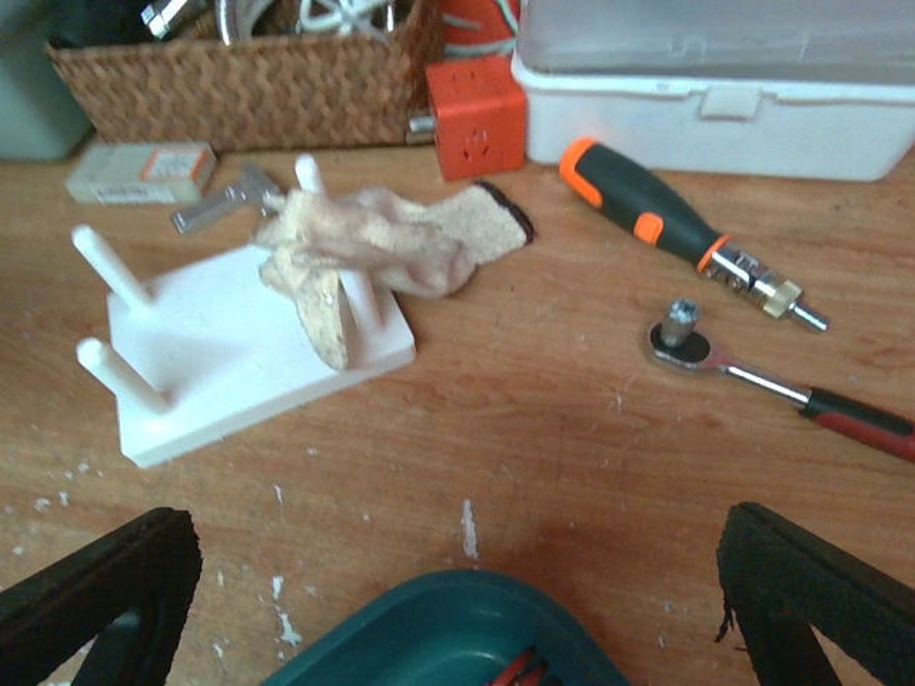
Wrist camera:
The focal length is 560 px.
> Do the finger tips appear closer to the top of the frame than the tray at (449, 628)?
Yes
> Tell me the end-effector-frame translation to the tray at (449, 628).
Left: 0.004 m; down: 0.126 m; forward: 0.072 m
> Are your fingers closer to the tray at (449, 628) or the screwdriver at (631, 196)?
The tray
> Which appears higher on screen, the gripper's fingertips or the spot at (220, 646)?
The gripper's fingertips
